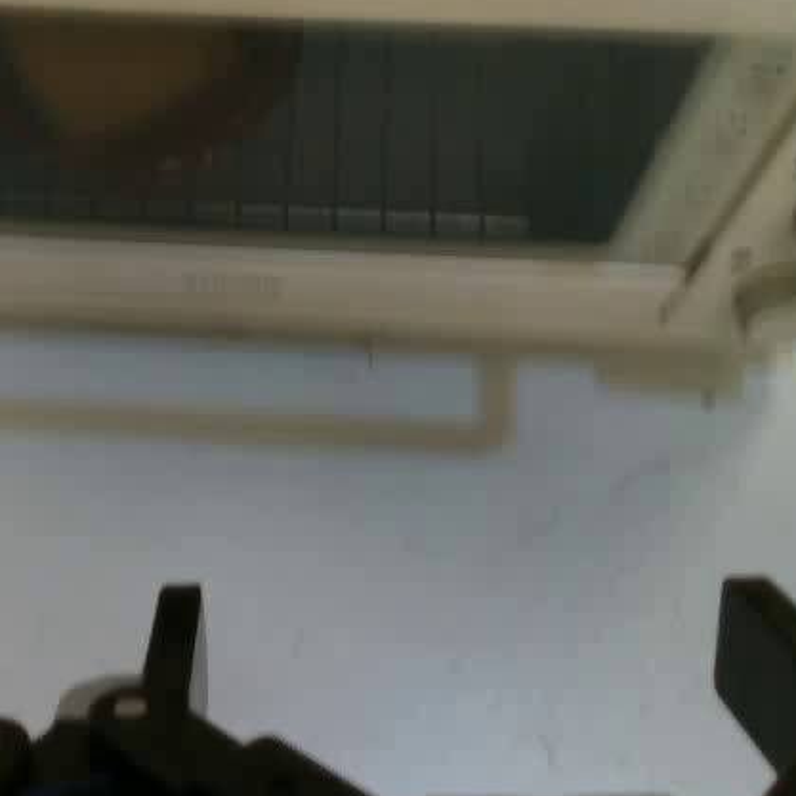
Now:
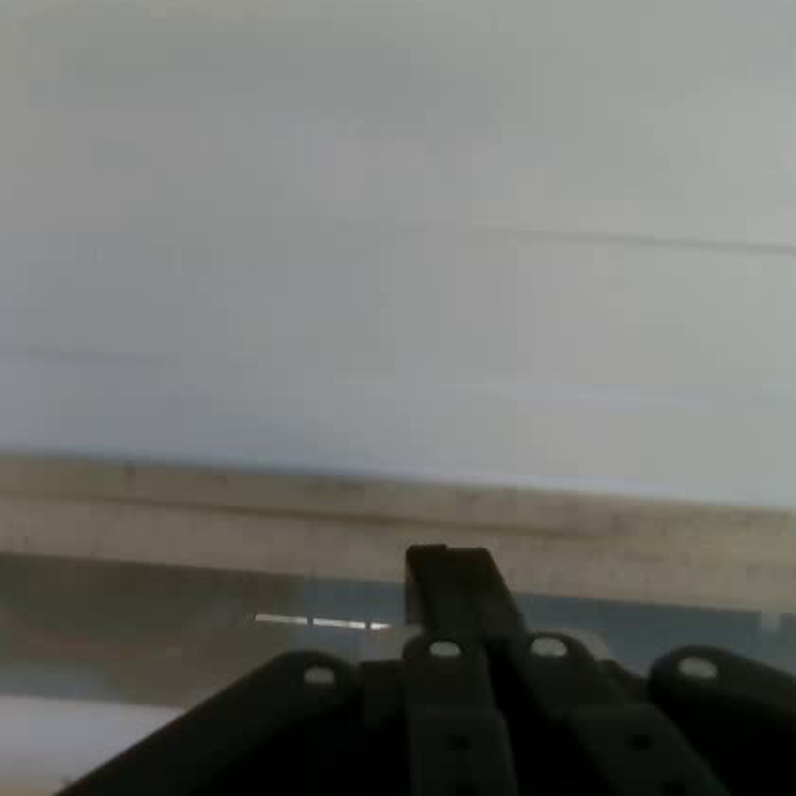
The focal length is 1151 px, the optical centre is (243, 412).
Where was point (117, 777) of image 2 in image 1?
on the gripper
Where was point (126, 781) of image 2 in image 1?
on the gripper
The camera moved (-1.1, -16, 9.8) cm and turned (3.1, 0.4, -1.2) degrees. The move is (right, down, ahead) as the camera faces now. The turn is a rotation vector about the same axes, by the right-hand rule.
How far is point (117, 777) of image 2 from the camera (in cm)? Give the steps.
Same point in image 1: it moves with the camera, so can't triangulate
Depth by eye ≈ 11.2 cm
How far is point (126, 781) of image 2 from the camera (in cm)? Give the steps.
Same point in image 1: it moves with the camera, so can't triangulate
Depth by eye ≈ 11.2 cm
